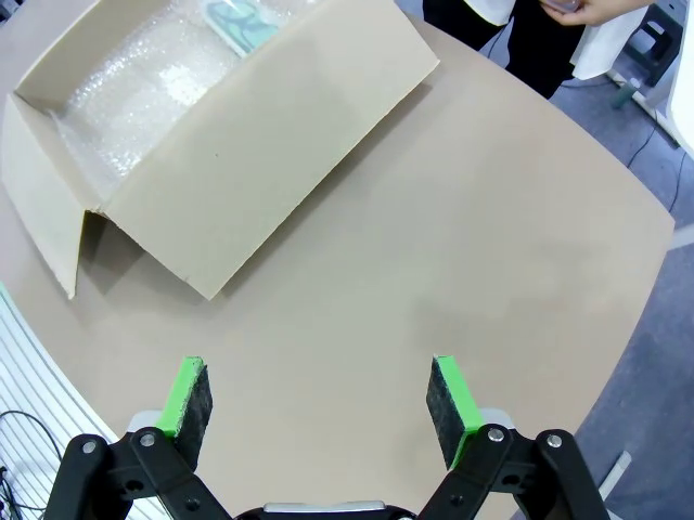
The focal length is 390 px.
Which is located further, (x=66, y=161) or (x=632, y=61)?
(x=632, y=61)

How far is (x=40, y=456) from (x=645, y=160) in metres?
1.99

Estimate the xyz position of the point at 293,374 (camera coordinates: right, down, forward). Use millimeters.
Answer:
(-50, 98, 352)

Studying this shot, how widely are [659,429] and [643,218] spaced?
1324 millimetres

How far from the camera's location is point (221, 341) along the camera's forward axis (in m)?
0.36

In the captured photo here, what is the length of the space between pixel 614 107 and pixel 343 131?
5.209ft

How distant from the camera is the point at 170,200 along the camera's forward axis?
0.986ft

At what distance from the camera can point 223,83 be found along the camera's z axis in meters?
0.29

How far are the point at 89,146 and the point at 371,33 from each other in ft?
1.11

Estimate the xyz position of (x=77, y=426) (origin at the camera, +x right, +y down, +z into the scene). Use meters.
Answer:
(-0.306, 0.180, 0.346)

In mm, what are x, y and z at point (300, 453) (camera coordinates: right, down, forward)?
(-44, 175, 341)

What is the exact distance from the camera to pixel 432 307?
0.36 metres

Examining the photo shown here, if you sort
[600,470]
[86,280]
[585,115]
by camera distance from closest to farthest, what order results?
[86,280] < [600,470] < [585,115]

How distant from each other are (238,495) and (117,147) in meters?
0.40

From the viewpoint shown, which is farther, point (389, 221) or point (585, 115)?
point (585, 115)

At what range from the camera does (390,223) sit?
37.1 cm

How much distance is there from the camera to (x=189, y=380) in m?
0.12

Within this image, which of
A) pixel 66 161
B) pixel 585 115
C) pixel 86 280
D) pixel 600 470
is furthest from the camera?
pixel 585 115

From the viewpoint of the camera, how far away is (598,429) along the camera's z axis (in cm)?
110.8

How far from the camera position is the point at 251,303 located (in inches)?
14.28

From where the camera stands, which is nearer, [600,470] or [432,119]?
[432,119]

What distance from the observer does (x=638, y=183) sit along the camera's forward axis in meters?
0.37

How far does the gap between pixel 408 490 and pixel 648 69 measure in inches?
79.08
